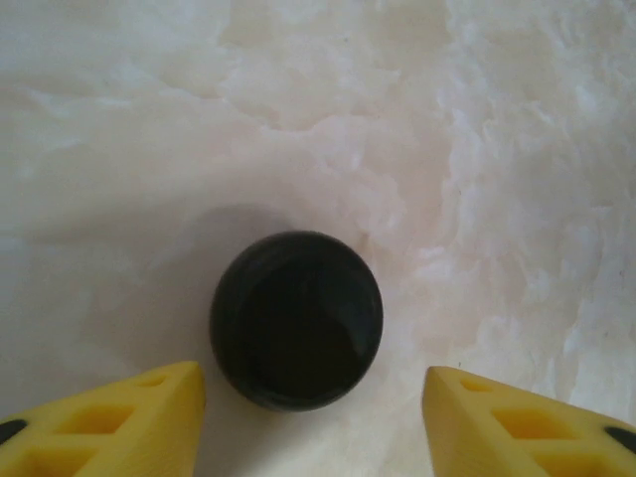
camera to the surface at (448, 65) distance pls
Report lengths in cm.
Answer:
around 18.4 centimeters
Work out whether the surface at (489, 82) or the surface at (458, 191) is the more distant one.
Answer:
the surface at (489, 82)
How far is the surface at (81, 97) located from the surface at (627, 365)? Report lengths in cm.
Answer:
around 25.7 centimeters
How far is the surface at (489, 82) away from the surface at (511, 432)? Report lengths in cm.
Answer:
around 17.8 centimeters
